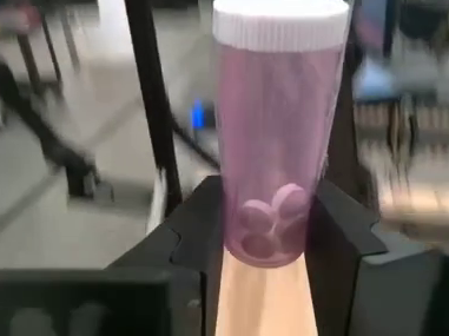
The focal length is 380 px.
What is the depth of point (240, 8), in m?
0.071
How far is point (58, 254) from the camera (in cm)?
202.0
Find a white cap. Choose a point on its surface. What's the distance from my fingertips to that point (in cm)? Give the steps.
Where the fingertips would meet: pixel (250, 191), depth ≈ 10.9 cm
White cap: pixel (270, 19), depth ≈ 6.7 cm
Forward = object depth − fingertip depth = 6.7 − 10.9 = -4.2 cm
Right of the fingertips ≈ -0.1 cm
Down from the fingertips ≈ -3.7 cm
Straight-line distance = √(forward² + right² + down²) = √((-4.2)² + (-0.1)² + (-3.7)²) = 5.6 cm
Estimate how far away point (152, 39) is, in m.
0.663
